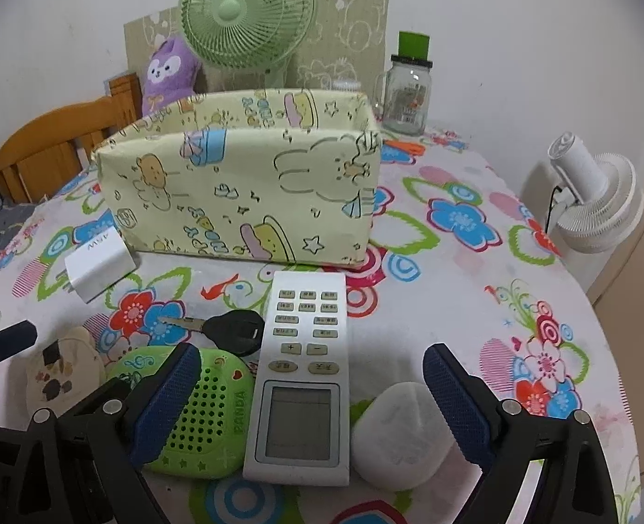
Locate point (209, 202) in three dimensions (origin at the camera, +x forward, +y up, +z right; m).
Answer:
(0.166, 0.038, -0.070)

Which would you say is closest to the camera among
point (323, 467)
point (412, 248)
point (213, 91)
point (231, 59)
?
point (323, 467)

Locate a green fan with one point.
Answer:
(246, 9)

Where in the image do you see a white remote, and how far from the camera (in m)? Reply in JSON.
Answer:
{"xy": [302, 381], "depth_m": 0.124}

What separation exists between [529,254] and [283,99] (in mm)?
288

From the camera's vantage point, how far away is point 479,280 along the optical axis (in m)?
0.200

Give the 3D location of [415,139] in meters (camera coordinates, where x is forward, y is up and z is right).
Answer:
(0.435, 0.207, 0.159)

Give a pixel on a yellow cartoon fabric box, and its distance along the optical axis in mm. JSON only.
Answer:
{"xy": [244, 190], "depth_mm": 160}

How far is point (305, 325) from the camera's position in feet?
0.481

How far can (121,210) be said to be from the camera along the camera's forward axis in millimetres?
176

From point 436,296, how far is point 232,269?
14.8cm

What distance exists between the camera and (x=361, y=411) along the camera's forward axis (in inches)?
5.16

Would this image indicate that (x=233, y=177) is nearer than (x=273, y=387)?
No

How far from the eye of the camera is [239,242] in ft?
0.619

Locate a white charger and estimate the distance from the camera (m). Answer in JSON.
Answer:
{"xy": [98, 264], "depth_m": 0.169}

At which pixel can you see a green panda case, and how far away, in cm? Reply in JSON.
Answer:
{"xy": [202, 417], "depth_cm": 11.6}

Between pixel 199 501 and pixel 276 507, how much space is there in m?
0.037

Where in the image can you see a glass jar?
(408,88)

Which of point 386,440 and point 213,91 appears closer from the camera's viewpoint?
point 386,440

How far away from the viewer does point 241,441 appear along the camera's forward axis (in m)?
0.110

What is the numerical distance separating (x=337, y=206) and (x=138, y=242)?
0.531 feet

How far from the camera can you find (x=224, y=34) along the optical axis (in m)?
0.289

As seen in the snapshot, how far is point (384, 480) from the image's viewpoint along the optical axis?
9.5 cm
